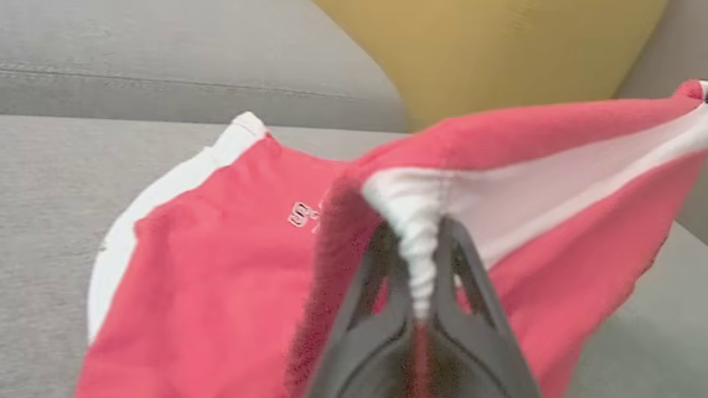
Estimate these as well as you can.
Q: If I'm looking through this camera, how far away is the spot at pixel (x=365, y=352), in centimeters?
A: about 7.6 centimeters
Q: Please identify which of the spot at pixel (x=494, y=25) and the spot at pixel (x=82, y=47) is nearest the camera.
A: the spot at pixel (x=82, y=47)
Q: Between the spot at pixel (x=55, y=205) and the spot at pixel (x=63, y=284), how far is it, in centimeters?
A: about 5.6 centimeters
